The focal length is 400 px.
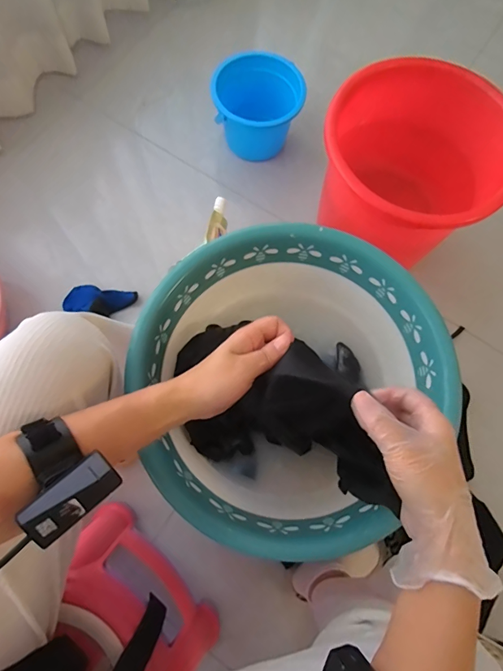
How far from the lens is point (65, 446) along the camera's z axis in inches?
12.63

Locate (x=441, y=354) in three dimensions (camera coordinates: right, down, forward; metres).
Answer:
(0.219, 0.022, 0.463)

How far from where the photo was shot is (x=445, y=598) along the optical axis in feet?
0.853

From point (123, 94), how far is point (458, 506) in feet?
3.701

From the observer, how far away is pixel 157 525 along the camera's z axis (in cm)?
74.9

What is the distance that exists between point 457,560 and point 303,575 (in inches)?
20.23

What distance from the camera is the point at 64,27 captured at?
0.981 meters

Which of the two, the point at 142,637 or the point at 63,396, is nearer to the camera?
the point at 63,396

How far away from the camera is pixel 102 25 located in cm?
105.5

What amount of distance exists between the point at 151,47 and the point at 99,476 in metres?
1.283

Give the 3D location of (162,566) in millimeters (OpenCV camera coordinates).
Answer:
(-151, 390, 679)

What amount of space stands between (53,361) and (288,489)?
12.68 inches

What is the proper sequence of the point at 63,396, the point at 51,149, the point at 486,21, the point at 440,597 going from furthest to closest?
the point at 486,21 → the point at 51,149 → the point at 63,396 → the point at 440,597

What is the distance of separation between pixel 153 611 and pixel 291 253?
0.503 metres

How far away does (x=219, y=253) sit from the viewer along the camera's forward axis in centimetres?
49.0

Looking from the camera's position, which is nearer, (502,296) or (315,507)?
(315,507)

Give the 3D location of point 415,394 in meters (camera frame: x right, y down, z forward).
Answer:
(0.137, 0.050, 0.336)

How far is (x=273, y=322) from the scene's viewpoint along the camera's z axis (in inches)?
15.18

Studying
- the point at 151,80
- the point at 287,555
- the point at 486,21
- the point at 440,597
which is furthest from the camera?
the point at 486,21

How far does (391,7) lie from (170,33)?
0.845 m

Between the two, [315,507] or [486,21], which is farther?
[486,21]

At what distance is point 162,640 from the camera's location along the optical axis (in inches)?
21.22

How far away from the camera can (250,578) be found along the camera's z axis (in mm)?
722
